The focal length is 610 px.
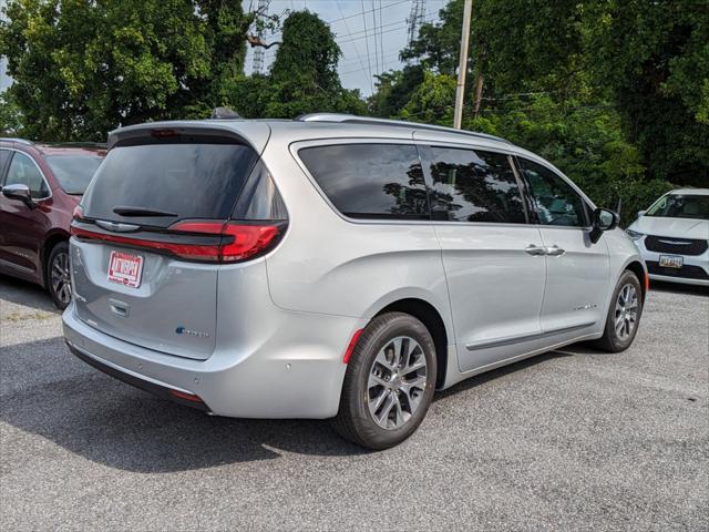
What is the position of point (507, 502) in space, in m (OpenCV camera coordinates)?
(0.73, 1.12, 2.89)

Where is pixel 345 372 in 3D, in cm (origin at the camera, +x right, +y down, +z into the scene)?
(-5, 54, 309)

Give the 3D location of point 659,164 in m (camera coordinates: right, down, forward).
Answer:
(7.95, -2.64, 15.93)

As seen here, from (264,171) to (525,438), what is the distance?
86.0 inches

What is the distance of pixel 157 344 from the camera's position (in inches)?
118

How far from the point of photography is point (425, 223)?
11.6ft

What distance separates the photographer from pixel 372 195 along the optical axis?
3316 millimetres

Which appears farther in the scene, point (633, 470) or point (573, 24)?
point (573, 24)

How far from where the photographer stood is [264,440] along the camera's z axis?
3.49 meters

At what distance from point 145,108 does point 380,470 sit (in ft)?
89.4

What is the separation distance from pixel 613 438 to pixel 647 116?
1433 cm

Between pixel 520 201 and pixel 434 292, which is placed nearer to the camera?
pixel 434 292

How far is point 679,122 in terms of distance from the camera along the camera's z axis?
1507 cm

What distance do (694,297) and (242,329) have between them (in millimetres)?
8495

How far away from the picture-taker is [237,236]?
2.76m

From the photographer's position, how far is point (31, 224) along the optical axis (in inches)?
256

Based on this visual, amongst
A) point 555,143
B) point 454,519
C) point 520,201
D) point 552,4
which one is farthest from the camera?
point 555,143

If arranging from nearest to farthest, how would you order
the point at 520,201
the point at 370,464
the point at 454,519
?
the point at 454,519 → the point at 370,464 → the point at 520,201

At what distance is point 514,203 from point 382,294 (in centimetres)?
158

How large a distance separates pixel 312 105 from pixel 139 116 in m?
8.85

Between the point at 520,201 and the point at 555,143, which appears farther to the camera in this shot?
the point at 555,143

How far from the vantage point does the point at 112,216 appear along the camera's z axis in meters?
3.28

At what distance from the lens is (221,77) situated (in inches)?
1165
